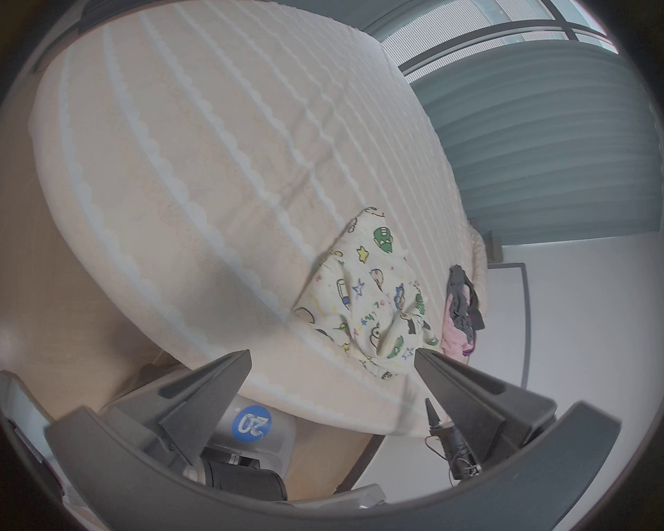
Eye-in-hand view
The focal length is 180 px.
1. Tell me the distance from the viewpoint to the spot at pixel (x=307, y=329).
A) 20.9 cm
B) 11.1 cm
A
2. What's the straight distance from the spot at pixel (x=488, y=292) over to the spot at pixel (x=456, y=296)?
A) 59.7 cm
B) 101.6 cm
B
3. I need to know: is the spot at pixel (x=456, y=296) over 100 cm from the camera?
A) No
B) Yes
A
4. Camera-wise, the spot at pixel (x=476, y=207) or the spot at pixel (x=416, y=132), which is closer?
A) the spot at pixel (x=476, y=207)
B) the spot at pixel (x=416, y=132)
B
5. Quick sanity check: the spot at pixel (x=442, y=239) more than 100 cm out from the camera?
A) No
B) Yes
A
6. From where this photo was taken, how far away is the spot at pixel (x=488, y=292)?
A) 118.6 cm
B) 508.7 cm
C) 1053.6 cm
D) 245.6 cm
A
